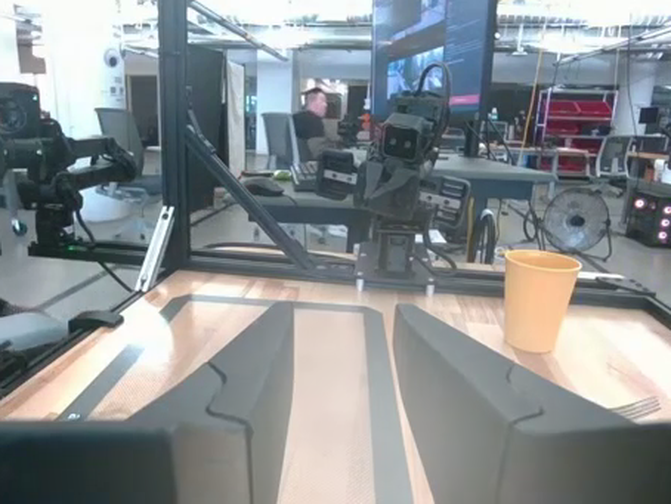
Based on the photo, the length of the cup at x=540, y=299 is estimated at 121 millimetres.
